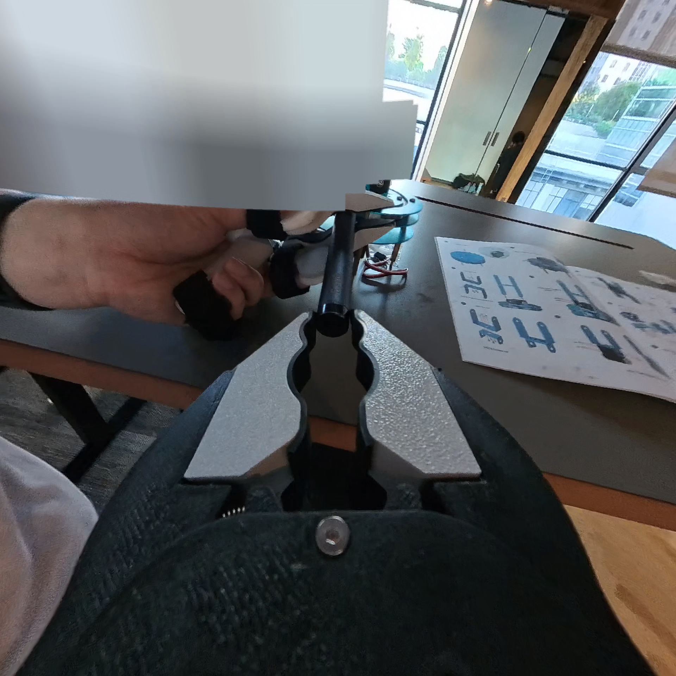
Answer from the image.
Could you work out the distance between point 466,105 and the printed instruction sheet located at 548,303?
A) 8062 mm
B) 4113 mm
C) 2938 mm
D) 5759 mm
C
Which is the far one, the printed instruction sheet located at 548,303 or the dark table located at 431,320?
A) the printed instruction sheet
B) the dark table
A
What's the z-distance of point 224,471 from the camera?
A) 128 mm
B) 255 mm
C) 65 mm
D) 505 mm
C
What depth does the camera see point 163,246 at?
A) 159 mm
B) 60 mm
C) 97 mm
A
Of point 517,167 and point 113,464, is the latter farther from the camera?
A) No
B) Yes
A
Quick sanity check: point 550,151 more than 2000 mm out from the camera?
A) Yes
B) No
A
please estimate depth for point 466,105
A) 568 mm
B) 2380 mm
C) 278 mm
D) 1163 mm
B
